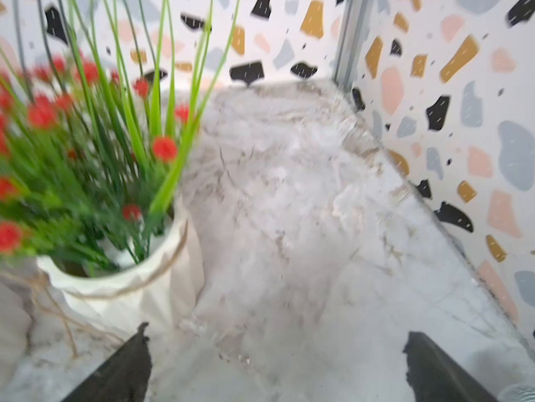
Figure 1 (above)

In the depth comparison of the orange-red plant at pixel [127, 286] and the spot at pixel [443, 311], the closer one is the orange-red plant at pixel [127, 286].
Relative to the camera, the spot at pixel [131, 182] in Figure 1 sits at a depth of 0.15 m.
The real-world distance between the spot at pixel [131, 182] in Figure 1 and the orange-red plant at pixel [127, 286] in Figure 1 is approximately 0.06 m.
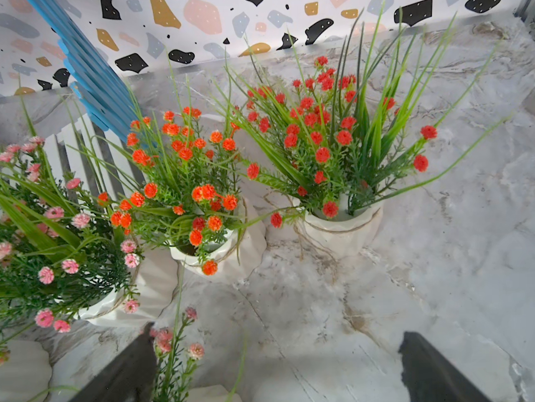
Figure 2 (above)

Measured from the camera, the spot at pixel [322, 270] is 0.31 m away.
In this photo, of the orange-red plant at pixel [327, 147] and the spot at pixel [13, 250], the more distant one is the spot at pixel [13, 250].
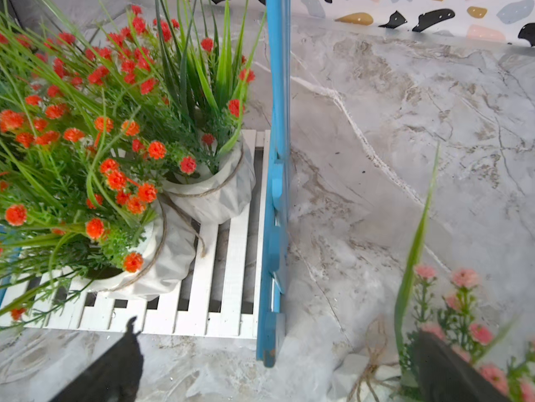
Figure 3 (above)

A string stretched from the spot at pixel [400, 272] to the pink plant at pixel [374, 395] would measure 0.13 m.
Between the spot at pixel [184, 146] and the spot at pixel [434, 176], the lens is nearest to the spot at pixel [184, 146].
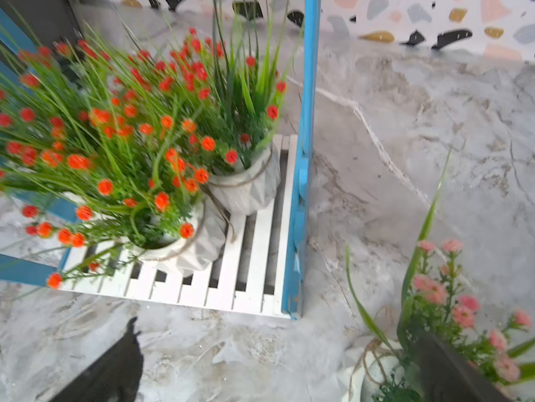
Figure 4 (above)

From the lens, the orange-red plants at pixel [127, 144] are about 0.21 m away.
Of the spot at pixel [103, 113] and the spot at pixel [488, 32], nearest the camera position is the spot at pixel [103, 113].
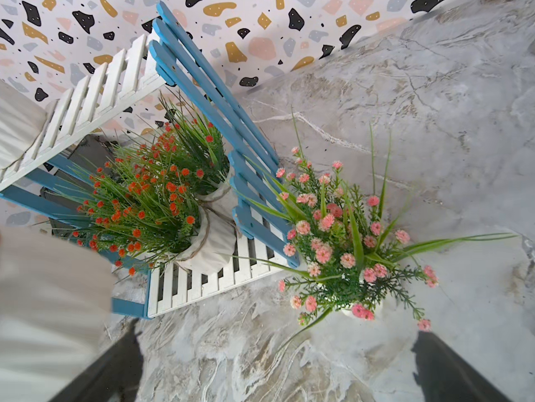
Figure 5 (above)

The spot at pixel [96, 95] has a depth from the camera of 0.33 m.
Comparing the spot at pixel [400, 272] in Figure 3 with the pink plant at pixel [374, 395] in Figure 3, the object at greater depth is the spot at pixel [400, 272] in Figure 3.
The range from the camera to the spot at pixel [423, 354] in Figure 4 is 0.09 m.
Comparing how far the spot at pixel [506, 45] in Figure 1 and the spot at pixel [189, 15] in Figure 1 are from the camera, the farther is the spot at pixel [189, 15] in Figure 1.
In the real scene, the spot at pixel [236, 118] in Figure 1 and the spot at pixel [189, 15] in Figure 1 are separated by 0.15 m, point to point.
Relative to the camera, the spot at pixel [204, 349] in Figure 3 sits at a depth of 0.28 m.
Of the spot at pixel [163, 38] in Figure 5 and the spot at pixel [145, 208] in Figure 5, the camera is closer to the spot at pixel [163, 38] in Figure 5.
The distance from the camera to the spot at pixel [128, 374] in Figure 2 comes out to 0.08 m.
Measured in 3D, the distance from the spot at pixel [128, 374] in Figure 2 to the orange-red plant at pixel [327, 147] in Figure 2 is 0.14 m.
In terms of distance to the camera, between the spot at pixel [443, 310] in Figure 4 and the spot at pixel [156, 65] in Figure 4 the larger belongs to the spot at pixel [156, 65] in Figure 4.
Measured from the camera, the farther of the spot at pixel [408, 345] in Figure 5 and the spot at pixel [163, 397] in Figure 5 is the spot at pixel [163, 397] in Figure 5.
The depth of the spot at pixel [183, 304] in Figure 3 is 0.30 m.
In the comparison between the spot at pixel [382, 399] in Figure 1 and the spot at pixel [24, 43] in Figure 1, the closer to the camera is the spot at pixel [382, 399] in Figure 1.
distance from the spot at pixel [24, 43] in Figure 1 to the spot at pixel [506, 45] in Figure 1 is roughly 0.55 m
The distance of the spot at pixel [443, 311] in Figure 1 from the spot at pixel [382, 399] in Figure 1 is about 0.09 m.
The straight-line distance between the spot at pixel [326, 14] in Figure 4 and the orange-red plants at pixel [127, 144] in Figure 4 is 0.42 m.
